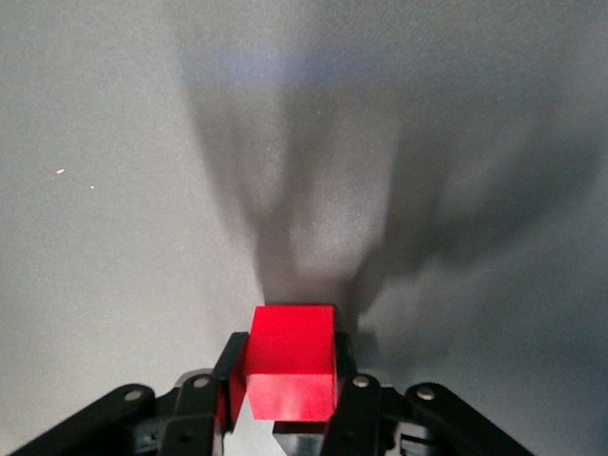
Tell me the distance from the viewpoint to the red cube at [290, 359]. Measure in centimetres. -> 14.1 cm.
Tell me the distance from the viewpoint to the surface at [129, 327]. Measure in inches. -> 7.7 in.
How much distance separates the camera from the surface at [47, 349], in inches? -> 8.5 in.
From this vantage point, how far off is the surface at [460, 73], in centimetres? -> 10.9 cm.
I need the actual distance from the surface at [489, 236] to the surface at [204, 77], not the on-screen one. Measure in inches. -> 4.6 in.
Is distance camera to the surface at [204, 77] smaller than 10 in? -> Yes.
